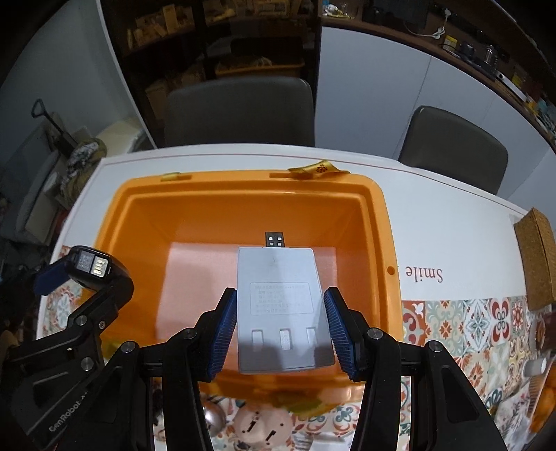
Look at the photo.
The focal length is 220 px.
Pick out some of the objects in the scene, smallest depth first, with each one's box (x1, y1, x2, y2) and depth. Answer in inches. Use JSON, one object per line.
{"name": "round metal object", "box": [121, 341, 136, 353], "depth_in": 2.3}
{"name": "round metal object", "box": [428, 340, 443, 352], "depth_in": 2.4}
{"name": "round metal object", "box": [367, 328, 383, 340], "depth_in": 2.9}
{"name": "orange plastic bin", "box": [96, 171, 402, 412], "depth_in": 11.6}
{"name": "dark gray chair", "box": [165, 76, 315, 146], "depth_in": 16.5}
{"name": "white cabinet", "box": [315, 27, 431, 158], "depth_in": 22.6}

